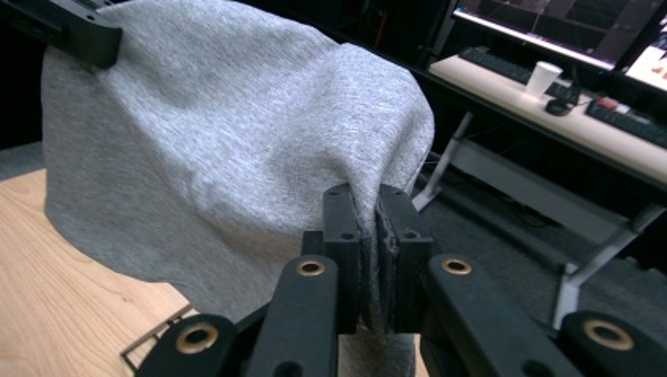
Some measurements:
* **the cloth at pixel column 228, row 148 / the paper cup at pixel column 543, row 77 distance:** 118.0 cm.
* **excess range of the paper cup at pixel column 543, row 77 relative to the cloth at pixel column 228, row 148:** 89.6 cm.
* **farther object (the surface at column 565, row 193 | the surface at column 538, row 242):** The surface at column 538, row 242.
